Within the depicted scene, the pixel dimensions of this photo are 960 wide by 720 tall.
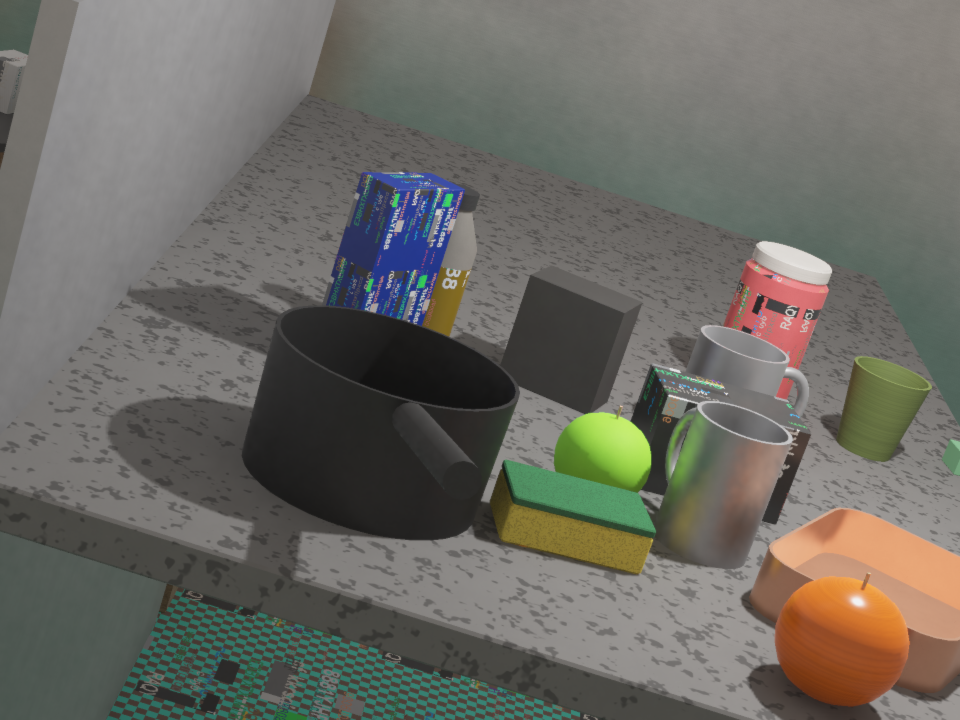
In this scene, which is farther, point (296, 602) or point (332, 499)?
point (332, 499)

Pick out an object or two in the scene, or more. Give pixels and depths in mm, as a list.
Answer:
- mug [719,482]: 1364 mm

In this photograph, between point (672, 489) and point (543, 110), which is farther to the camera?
point (543, 110)

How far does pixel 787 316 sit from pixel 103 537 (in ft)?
2.594

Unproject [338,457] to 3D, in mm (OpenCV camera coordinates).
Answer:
(-90, 62, 1234)

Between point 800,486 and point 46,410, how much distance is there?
2.148ft

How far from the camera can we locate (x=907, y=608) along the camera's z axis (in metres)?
1.418

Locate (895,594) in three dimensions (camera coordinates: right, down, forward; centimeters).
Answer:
(30.8, 17.4, 143.8)

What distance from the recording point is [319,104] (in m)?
2.485

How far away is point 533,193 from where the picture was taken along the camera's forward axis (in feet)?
7.811

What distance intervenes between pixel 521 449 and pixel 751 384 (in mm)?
220

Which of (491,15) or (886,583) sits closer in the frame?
(886,583)

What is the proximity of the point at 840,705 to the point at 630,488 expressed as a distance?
256 millimetres

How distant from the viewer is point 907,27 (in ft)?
12.281

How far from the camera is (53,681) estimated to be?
6.073 ft

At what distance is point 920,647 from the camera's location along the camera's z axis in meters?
1.275

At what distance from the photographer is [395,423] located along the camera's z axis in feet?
3.969

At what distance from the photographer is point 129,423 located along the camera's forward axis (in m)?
1.298
